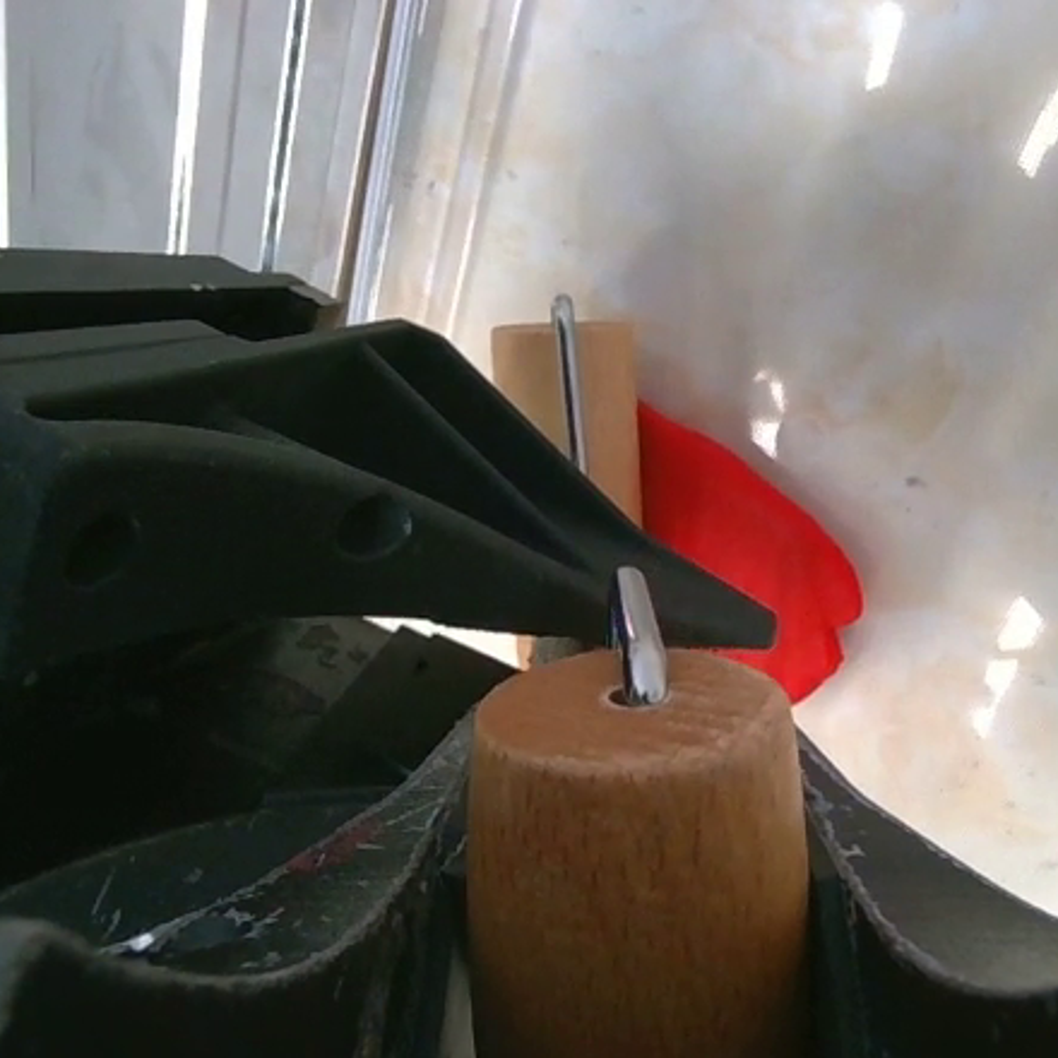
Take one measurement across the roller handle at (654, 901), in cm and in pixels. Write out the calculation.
True size ≈ 3.0 cm
Edges: (467, 901), (806, 901)
Apparent size = 806 − 467 = 339 px
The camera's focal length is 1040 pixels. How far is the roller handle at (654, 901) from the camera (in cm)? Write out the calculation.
Depth = focal length × true size ÷ apparent size = 1040 × 3.0 ÷ 339 = 9.2 cm
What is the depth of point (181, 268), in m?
0.139
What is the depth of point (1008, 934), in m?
0.073
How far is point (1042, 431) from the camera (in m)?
0.195
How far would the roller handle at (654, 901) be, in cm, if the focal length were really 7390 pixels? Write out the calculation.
Depth = focal length × true size ÷ apparent size = 7390 × 3.0 ÷ 339 = 65.4 cm
